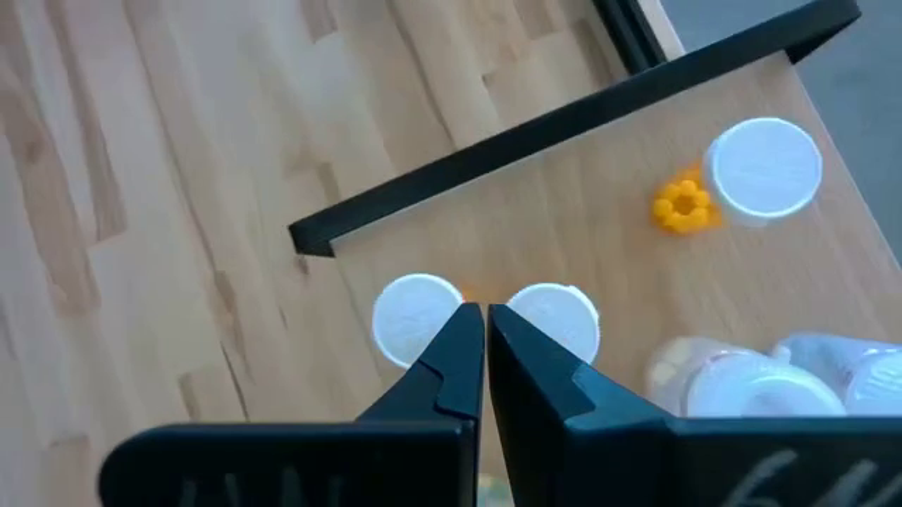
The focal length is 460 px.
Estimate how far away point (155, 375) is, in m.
0.361
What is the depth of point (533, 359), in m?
0.077
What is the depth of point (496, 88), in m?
0.346
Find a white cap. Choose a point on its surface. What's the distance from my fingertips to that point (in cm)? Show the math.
Where the fingertips would meet: pixel (494, 333), depth ≈ 10.9 cm
White cap: pixel (763, 157), depth ≈ 12.0 cm
Ahead = object depth - fingertip depth = 12.0 - 10.9 = 1.1 cm
Right of the fingertips ≈ 7.2 cm
Down from the fingertips ≈ -4.4 cm
Straight-line distance = sqrt(ahead^2 + right^2 + down^2) = sqrt(1.1^2 + 7.2^2 + (-4.4)^2) = 8.5 cm
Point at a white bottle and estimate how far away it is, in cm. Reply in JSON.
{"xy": [856, 365], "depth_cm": 13.3}
